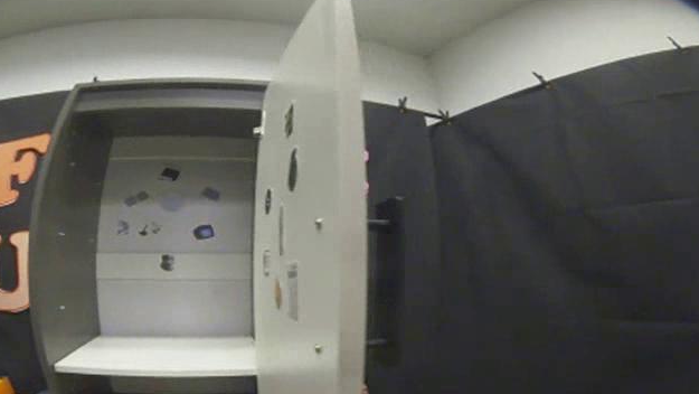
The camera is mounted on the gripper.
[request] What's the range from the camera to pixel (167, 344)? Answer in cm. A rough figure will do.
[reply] 65 cm
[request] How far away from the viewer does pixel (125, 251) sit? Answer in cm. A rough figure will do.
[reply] 74 cm
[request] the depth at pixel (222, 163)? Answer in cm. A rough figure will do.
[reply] 91 cm
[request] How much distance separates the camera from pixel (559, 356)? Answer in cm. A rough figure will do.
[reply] 78 cm
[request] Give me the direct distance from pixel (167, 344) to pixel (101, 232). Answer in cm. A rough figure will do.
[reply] 36 cm
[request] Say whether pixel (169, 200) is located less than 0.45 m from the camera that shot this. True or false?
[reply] false
